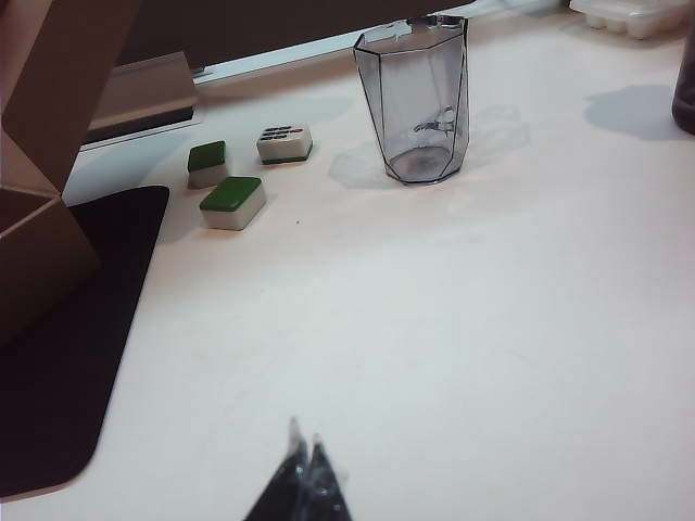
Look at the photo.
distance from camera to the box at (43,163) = 12.5 in
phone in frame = NO
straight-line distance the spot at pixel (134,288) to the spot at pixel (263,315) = 4.1 in
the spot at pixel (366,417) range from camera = 9.0 in
